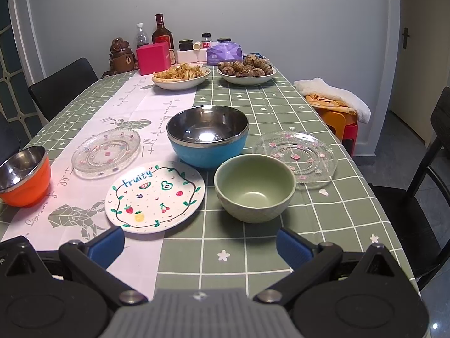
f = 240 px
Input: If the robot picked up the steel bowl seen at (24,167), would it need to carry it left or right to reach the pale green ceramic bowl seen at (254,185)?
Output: right
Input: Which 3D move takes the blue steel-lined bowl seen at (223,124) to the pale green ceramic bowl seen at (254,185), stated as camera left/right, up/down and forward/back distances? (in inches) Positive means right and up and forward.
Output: +1.5, -4.0, -3.0
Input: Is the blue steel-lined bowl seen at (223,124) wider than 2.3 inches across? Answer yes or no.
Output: Yes
